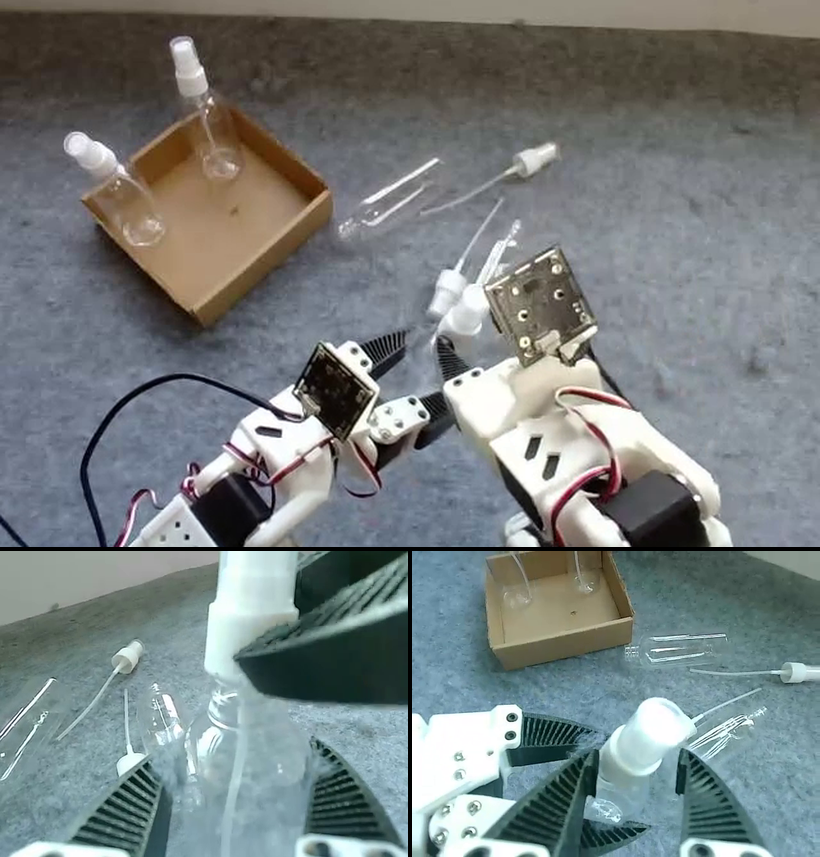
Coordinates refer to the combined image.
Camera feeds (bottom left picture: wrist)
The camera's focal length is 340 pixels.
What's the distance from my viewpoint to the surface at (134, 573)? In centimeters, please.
~51.8 centimeters
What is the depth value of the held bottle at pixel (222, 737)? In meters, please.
~0.104 meters
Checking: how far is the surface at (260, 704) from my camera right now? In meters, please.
~0.095 meters
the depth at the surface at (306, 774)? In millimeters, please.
~104 millimeters
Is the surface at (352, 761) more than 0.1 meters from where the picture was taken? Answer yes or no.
yes
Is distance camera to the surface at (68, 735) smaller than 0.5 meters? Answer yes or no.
yes
